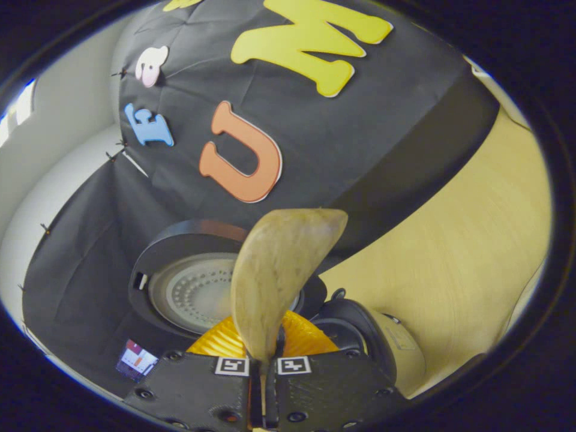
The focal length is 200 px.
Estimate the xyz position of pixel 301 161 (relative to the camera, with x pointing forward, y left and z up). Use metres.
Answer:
(0.459, -0.036, 0.152)

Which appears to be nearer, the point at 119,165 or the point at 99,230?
the point at 99,230

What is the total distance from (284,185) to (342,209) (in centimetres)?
17.2

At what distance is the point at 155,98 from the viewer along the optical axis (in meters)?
0.485

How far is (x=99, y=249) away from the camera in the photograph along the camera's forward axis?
59.8cm

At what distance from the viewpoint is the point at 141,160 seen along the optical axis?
0.708 meters

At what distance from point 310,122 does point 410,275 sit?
1.454 ft

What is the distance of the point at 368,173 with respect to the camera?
411 mm

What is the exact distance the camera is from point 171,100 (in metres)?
0.473

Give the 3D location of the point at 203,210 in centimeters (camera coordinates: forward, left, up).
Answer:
(68.4, 32.0, 2.6)

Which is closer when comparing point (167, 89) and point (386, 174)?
point (386, 174)

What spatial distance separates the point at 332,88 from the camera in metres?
0.324

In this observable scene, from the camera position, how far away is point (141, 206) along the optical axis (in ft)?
2.254

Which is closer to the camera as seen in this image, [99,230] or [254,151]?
[254,151]

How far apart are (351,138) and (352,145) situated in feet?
0.056

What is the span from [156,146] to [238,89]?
18.91 inches

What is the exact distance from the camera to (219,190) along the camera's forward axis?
61.2 cm
